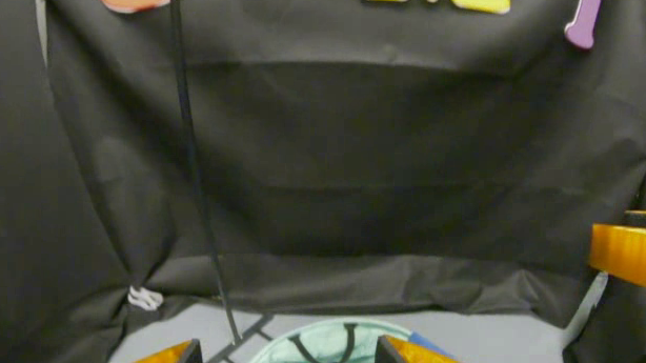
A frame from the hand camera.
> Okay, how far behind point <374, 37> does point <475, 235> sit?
By about 285 millimetres.
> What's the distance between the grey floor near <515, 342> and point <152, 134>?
Estimated: 1357 millimetres.
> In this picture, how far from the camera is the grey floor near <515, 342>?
Roughly 900 millimetres from the viewpoint.
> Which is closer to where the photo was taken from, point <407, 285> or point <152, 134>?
It looks like point <152, 134> is nearer.
